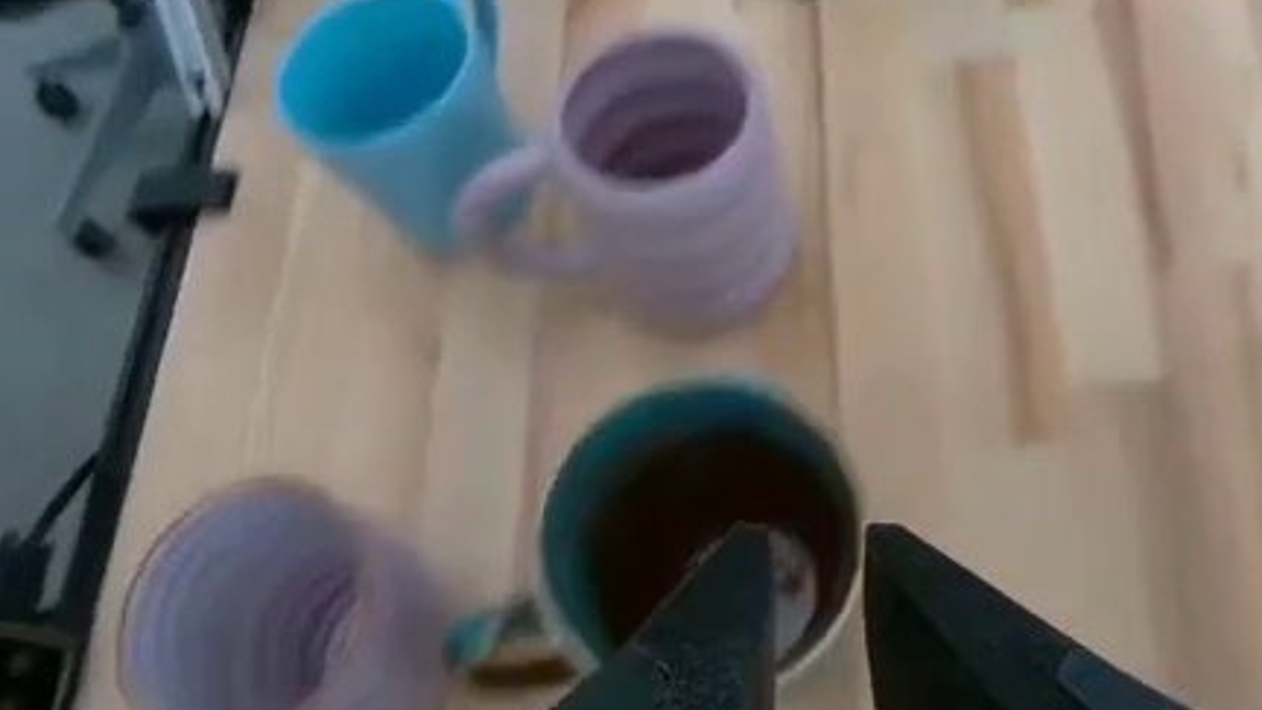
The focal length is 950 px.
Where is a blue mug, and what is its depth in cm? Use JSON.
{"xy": [384, 141], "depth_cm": 37.8}
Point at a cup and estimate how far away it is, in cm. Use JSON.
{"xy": [658, 153], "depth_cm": 39.8}
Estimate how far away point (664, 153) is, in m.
0.399
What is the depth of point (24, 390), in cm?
150.7
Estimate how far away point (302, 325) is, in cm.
46.3
